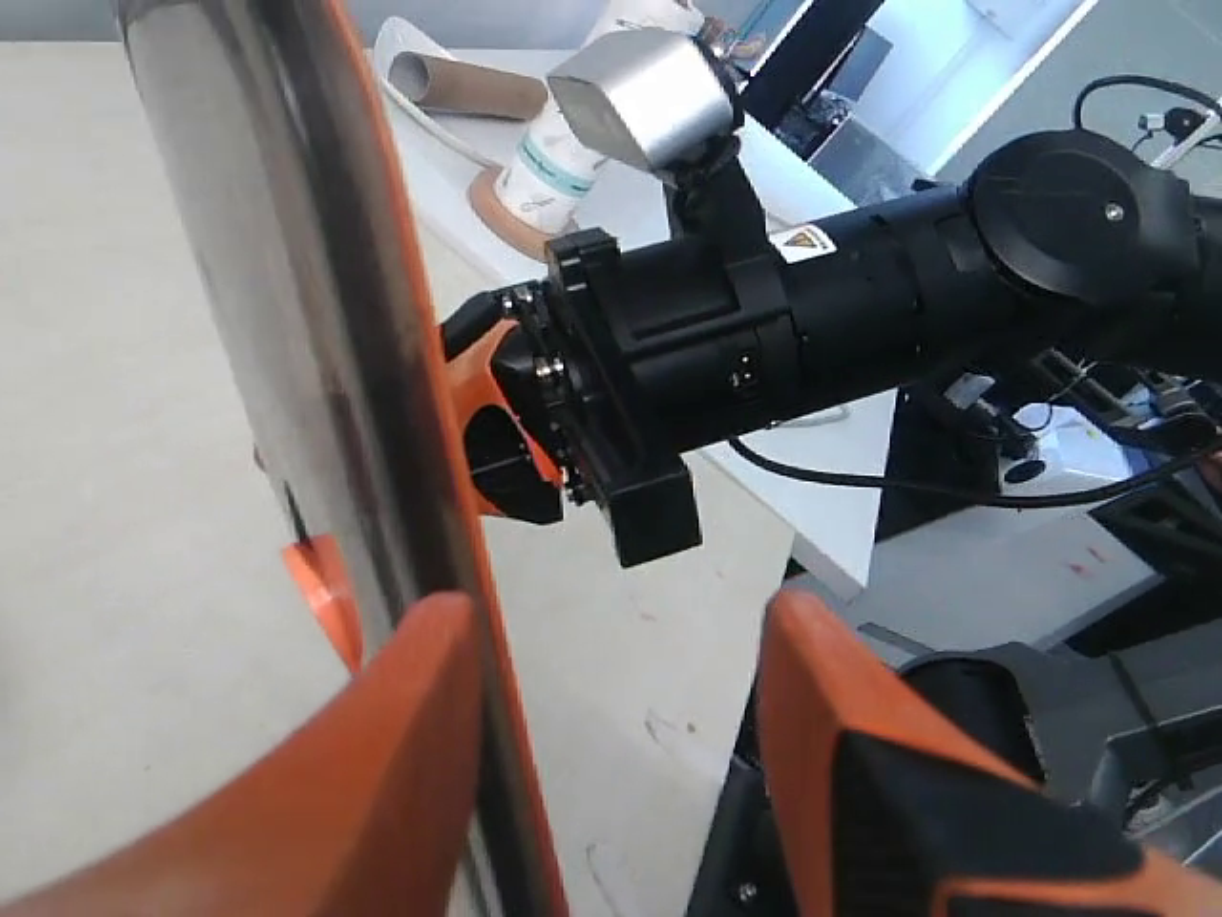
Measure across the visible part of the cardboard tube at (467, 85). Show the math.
Actual size: about 5.3 cm
Endpoints: (462, 113), (471, 66)
Apparent size = sqrt((471 - 462)^2 + (113 - 66)^2) = 48 px
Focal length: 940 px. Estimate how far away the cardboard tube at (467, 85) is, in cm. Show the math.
Distance from the camera = focal length * actual size / apparent size = 940 * 5.3 / 48 = 103.8 cm
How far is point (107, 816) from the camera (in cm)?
36.1
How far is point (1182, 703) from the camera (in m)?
0.419
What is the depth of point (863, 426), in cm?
120.0
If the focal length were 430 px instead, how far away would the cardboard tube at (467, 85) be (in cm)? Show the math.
Distance from the camera = focal length * actual size / apparent size = 430 * 5.3 / 48 = 47.5 cm
